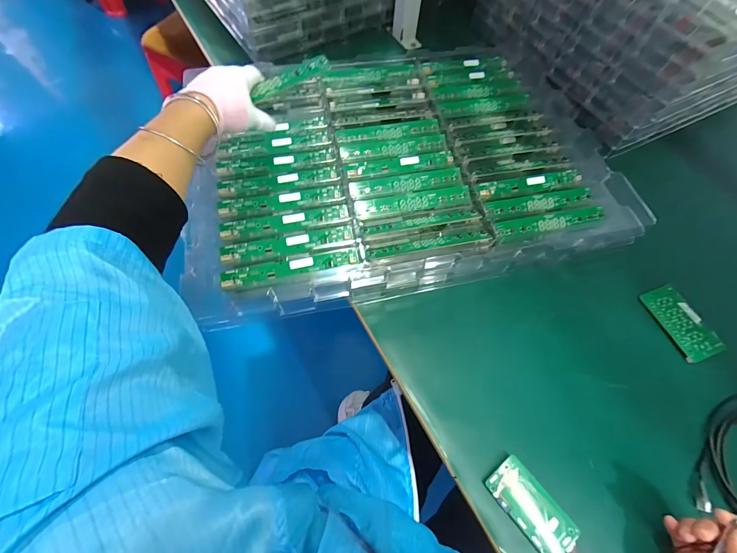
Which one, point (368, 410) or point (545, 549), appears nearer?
point (545, 549)

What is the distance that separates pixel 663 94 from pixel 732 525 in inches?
22.52

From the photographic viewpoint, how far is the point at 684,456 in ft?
1.311

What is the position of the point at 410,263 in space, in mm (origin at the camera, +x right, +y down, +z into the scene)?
(58, -17, 451)

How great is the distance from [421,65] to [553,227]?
15.16 inches

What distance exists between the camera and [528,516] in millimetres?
357

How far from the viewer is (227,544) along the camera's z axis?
15.7cm

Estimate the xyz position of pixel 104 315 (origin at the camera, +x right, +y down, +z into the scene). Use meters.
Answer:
(-0.170, 0.025, 0.209)

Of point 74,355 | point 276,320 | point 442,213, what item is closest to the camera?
point 74,355

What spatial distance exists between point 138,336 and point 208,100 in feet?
0.869

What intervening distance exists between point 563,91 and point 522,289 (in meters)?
0.419

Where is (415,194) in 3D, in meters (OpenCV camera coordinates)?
(0.070, -0.123, 0.490)

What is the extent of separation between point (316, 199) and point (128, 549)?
0.418 meters

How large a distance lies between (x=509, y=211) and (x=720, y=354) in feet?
1.125

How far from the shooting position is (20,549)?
4.69 inches

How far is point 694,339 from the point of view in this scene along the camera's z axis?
0.458m

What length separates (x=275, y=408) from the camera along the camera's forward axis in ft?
3.718

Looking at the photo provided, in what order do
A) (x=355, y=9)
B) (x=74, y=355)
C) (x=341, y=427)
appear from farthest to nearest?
(x=355, y=9)
(x=341, y=427)
(x=74, y=355)

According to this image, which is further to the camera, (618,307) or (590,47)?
(590,47)

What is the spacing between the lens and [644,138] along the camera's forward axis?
2.034ft

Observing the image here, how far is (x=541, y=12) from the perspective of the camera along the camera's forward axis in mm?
613

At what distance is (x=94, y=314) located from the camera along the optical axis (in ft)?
0.679

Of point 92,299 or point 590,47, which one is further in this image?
point 590,47
